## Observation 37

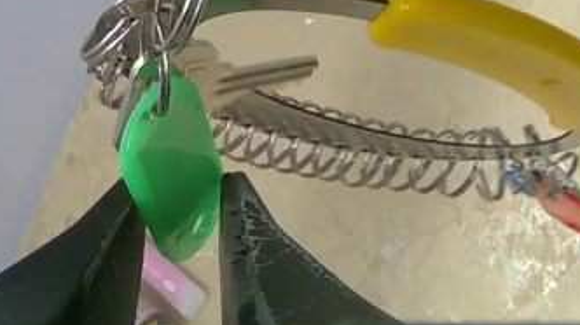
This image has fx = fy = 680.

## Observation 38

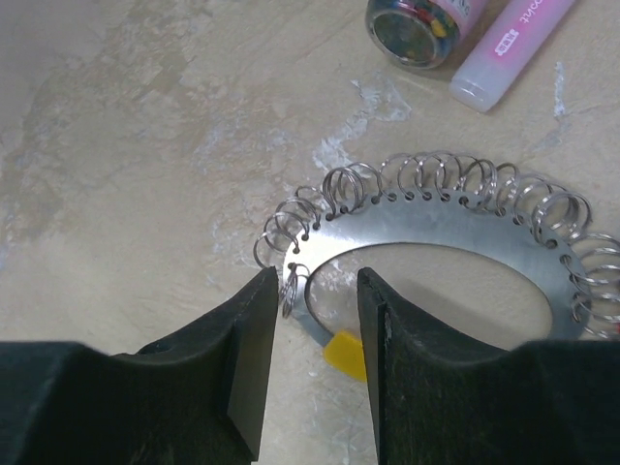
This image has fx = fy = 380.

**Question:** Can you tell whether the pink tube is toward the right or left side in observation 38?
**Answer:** right

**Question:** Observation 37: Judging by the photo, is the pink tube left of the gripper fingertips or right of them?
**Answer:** left

